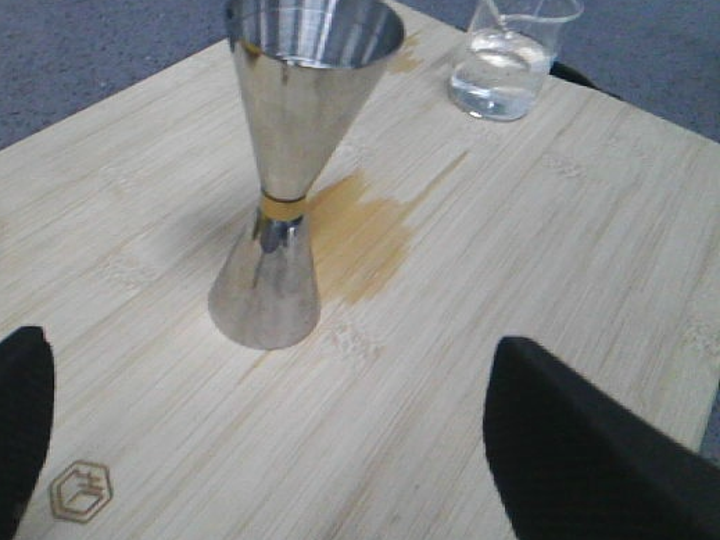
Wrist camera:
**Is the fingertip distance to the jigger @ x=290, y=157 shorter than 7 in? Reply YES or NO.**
YES.

